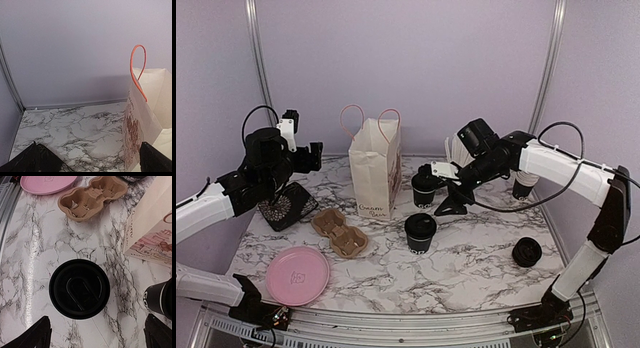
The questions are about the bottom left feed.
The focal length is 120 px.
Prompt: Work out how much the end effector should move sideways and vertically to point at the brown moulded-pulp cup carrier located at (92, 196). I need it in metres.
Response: 0.010 to the left, 0.112 up

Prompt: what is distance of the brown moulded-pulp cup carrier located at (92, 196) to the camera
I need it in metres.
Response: 0.298

